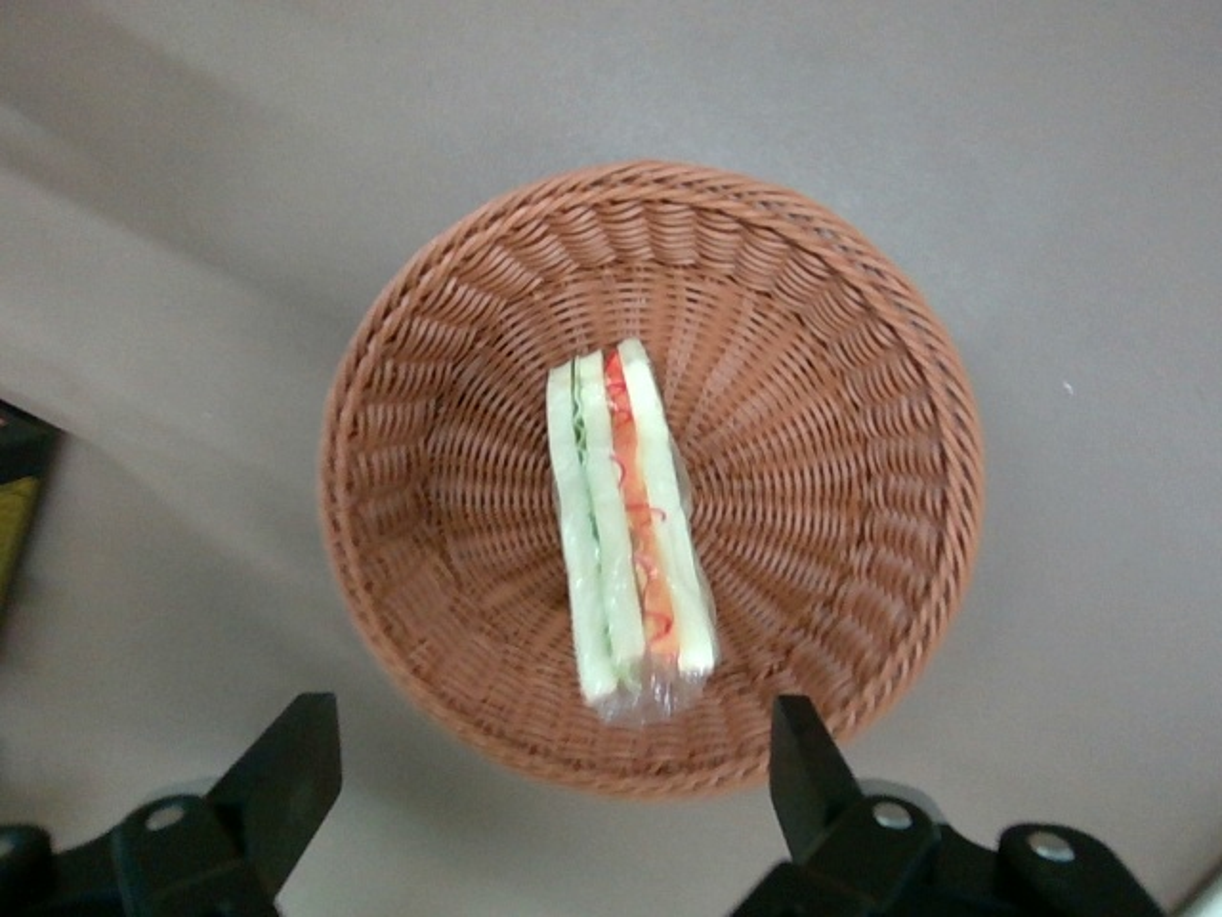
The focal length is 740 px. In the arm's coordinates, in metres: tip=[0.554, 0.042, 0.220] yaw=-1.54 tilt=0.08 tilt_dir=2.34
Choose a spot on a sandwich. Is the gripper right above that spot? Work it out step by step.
Sandwich: at (629, 535)
Spot straight below the gripper: (603, 529)
Error right in the picture ~ 0.010 m
Error up in the picture ~ -0.002 m
Picture right, in the arm's axes = (cos(yaw), sin(yaw)) = (cos(-1.54), sin(-1.54)) = (0.031, -1.000)
Picture up, in the arm's axes = (-sin(yaw), cos(yaw)) = (1.000, 0.031)
Move = error right * picture right + error up * picture up = 0.010 * (0.031, -1.000) + (-0.002) * (1.000, 0.031) = (-0.002, -0.010) m
New position = tip + move = (0.554, 0.042) + (-0.002, -0.010) = (0.552, 0.032) m
Distance to move = sqrt((-0.002)**2 + (-0.010)**2) = 0.010 m
Lined up (within 0.02 m)? 0.010 < 0.02, so yes
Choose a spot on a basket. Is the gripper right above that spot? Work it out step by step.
Basket: at (841, 383)
Spot straight below the gripper: (603, 529)
Error right in the picture ~ 0.109 m
Error up in the picture ~ 0.048 m
Picture right, in the arm's axes = (cos(yaw), sin(yaw)) = (cos(-1.54), sin(-1.54)) = (0.031, -1.000)
Picture up, in the arm's axes = (-sin(yaw), cos(yaw)) = (1.000, 0.031)
Move = error right * picture right + error up * picture up = 0.109 * (0.031, -1.000) + 0.048 * (1.000, 0.031) = (0.051, -0.108) m
New position = tip + move = (0.554, 0.042) + (0.051, -0.108) = (0.605, -0.066) m
Distance to move = sqrt(0.051**2 + (-0.108)**2) = 0.119 m
Lined up (within 0.02 m)? 0.119 >= 0.02, so no
